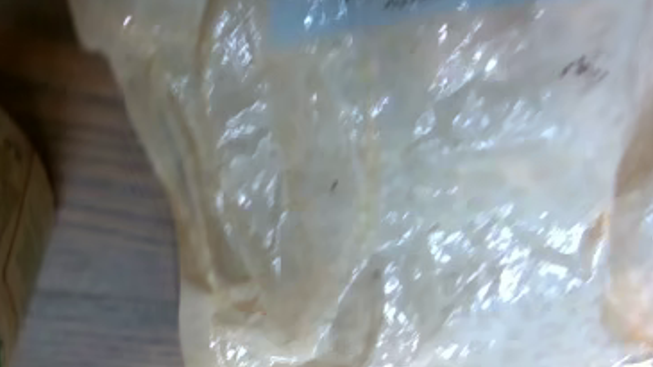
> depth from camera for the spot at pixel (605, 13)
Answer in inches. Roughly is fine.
6 inches
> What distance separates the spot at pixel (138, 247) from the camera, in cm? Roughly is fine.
15 centimeters
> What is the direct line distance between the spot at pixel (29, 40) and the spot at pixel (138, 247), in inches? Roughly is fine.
2 inches
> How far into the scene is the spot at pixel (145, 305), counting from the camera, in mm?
160 millimeters
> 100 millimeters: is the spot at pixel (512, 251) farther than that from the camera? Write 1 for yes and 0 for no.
1
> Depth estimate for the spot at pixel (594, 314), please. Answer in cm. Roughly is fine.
20 centimeters
